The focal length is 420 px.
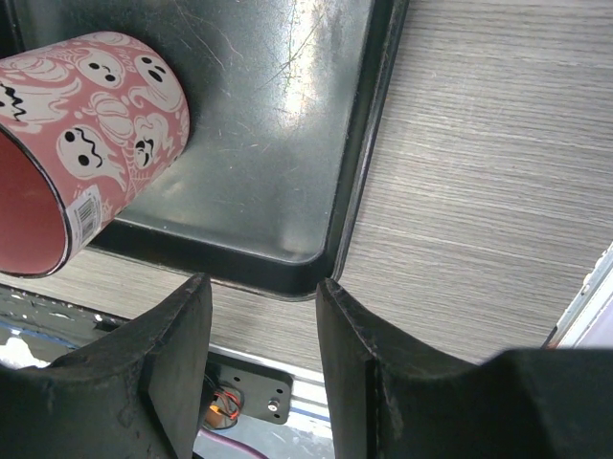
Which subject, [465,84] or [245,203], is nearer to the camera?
[465,84]

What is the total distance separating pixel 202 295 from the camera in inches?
4.90

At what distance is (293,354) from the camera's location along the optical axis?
349 millimetres

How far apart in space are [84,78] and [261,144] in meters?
0.103

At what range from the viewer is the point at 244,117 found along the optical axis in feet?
0.791

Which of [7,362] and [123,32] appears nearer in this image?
[123,32]

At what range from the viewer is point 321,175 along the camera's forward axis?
0.825 feet

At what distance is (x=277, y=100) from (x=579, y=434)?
0.222m

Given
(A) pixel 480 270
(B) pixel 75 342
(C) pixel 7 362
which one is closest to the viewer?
(A) pixel 480 270

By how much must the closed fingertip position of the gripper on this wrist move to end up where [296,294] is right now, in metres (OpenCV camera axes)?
(0.009, 0.023, 0.130)

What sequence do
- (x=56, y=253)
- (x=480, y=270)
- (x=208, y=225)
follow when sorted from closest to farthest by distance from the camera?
(x=56, y=253) < (x=480, y=270) < (x=208, y=225)

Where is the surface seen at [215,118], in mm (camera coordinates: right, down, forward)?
(-55, -67, 245)

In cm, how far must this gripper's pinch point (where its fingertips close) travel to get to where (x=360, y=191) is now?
10.0

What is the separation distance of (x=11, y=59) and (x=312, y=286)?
203 millimetres

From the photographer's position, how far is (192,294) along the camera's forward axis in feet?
0.385

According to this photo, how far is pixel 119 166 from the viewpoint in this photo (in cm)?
17.8

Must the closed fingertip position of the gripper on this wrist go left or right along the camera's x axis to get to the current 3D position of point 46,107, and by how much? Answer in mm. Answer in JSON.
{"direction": "left", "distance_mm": 85}

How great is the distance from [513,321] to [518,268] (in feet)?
0.147

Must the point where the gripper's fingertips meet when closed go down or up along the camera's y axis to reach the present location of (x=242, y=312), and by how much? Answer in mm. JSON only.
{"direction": "down", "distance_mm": 48}

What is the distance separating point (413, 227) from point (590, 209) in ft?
0.296

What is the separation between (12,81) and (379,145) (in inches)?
6.91

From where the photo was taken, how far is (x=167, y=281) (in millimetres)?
335

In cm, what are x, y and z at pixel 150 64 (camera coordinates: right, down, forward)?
(-8.4, -8.9, 21.6)

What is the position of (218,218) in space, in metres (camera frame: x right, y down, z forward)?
(-0.062, -0.008, 0.287)

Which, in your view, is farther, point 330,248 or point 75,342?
point 75,342

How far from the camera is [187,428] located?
0.339ft

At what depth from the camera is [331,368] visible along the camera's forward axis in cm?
11.0
